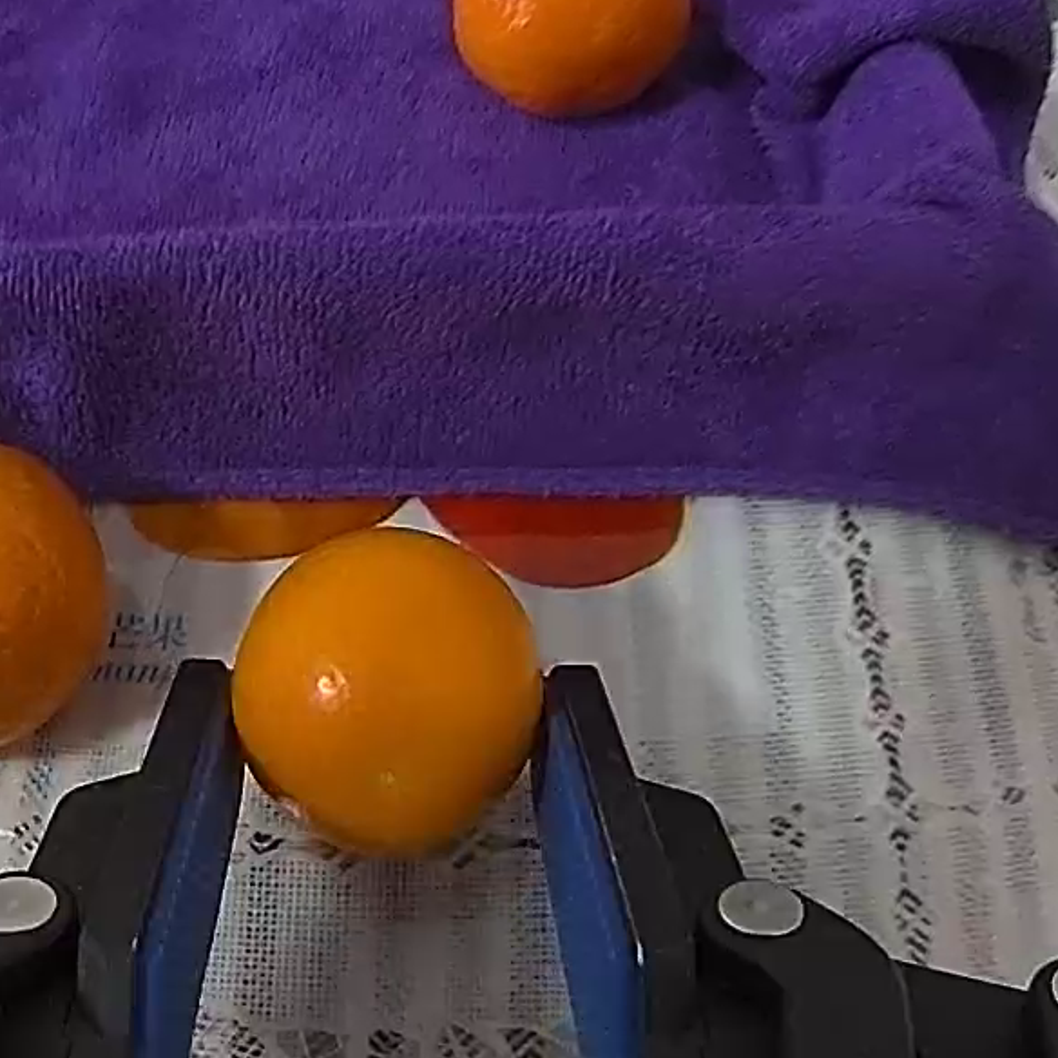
Which way across the photo must the small oval orange fruit near (x=390, y=680) be dragged so that it reaches the purple towel near (x=149, y=189)? Answer right or left. left
is the small oval orange fruit near (x=390, y=680) narrow enough for a gripper opening of 0.06 m? Write 1 for yes and 0 for no. 1
Moving the small oval orange fruit near (x=390, y=680) so it sits at the purple towel near (x=149, y=189): farther from the camera, or closer to the camera? farther
can you tell me if the small oval orange fruit near (x=390, y=680) is down or up from the purple towel near (x=149, y=189) in the picture? down
